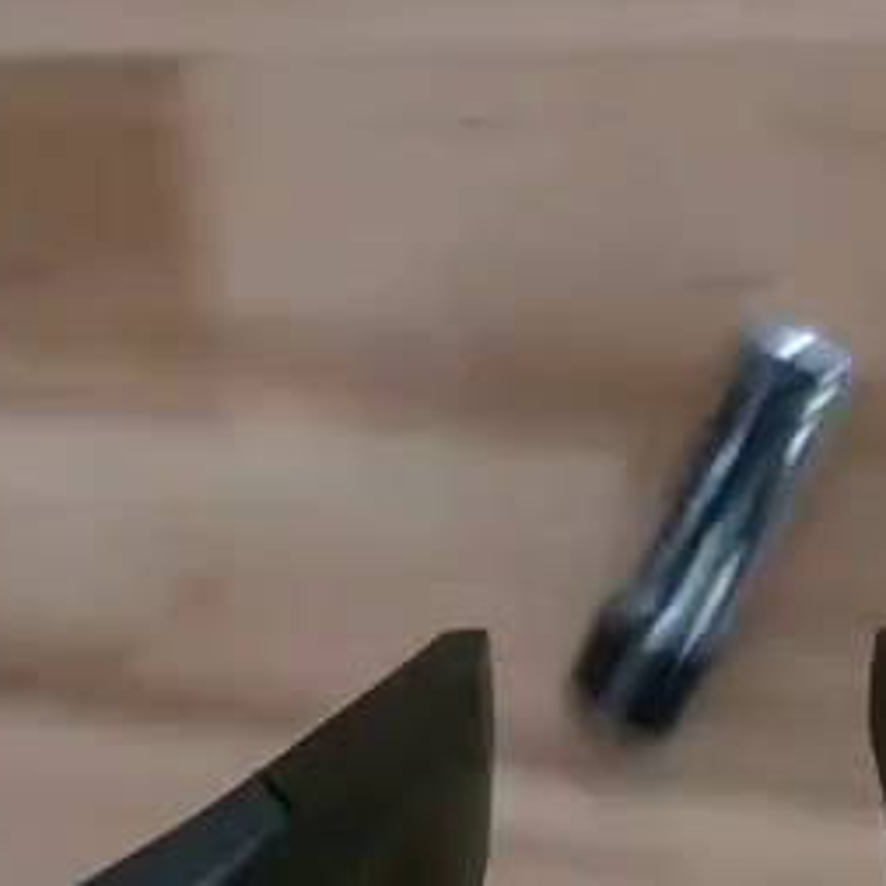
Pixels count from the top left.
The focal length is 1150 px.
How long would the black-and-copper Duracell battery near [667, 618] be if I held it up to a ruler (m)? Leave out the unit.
0.053
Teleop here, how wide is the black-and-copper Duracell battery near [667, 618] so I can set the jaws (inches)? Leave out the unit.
0.4
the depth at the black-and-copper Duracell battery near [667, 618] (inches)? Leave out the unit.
5.2
